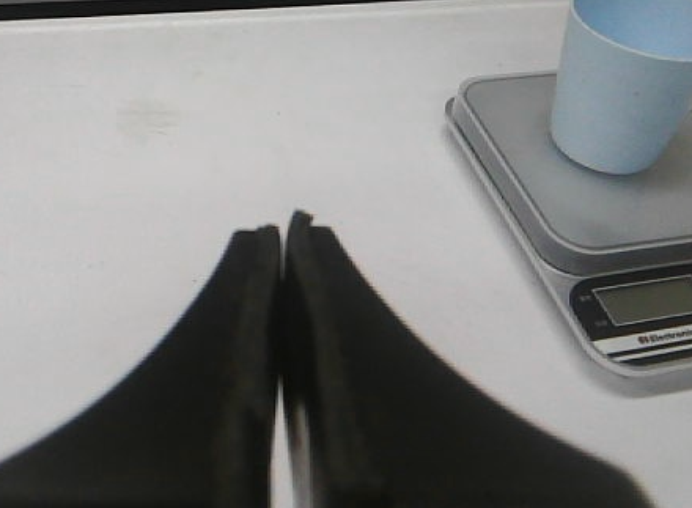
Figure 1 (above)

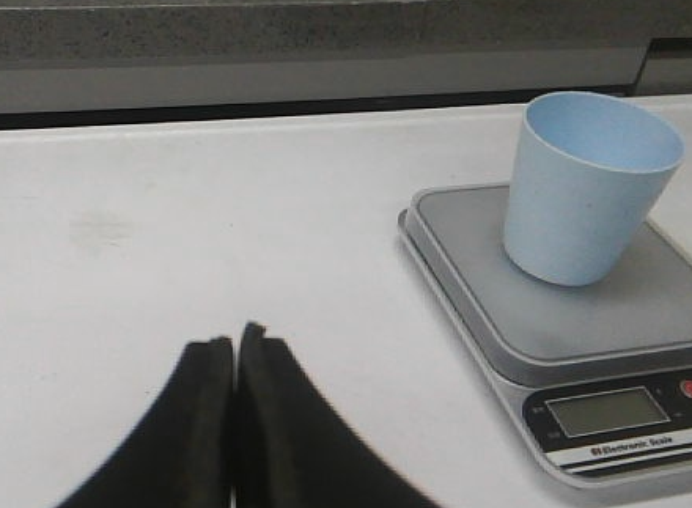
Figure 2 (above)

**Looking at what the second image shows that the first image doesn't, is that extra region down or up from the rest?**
Up.

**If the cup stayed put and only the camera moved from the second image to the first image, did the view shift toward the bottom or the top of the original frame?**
The bottom.

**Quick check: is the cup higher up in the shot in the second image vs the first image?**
No.

